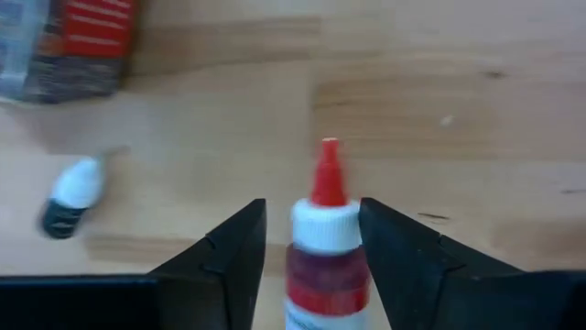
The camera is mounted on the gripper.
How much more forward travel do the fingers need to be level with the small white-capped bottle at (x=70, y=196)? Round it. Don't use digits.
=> Three centimetres.
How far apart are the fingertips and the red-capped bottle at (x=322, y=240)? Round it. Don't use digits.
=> One centimetre.
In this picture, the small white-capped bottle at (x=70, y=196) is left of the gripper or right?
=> Left.
